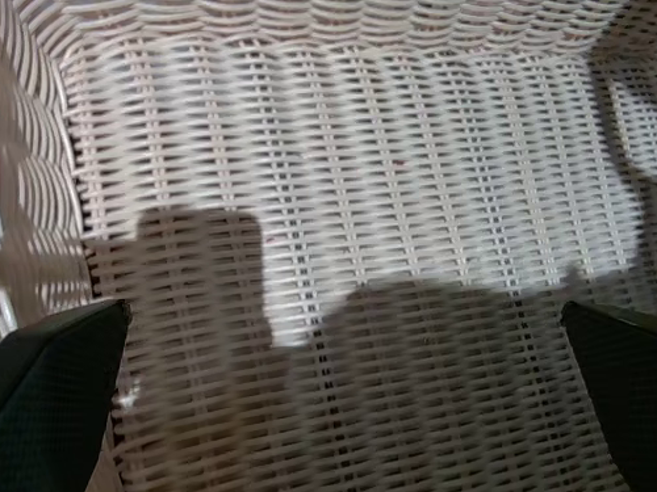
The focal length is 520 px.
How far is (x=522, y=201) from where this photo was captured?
253 millimetres

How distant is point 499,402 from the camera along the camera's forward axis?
22.8 centimetres

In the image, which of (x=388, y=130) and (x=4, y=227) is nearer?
(x=4, y=227)

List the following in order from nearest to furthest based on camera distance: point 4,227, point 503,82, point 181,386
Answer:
point 4,227, point 181,386, point 503,82

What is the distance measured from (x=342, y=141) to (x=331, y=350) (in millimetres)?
88

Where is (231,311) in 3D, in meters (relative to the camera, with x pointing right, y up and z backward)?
(-0.037, -0.025, -0.196)

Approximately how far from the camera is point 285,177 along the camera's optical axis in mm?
211

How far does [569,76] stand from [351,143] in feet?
0.425

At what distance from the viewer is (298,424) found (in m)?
0.194

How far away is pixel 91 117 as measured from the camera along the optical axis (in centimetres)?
19.4

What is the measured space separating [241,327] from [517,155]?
0.514ft

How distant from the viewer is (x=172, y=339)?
18.7 centimetres

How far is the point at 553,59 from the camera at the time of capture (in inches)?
10.64

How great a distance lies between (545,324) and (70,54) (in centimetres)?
23.5

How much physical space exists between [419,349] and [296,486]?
0.075 meters

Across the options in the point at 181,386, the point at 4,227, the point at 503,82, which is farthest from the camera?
the point at 503,82

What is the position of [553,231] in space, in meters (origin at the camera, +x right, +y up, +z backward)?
(0.108, 0.007, -0.257)

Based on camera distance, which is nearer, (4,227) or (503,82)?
(4,227)

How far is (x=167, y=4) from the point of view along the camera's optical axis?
0.197 m

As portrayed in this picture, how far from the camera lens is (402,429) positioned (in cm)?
21.0

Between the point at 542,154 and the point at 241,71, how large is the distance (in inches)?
5.92

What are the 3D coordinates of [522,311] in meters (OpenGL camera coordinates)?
(0.088, -0.030, -0.241)

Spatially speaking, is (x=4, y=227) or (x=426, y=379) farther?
(x=426, y=379)
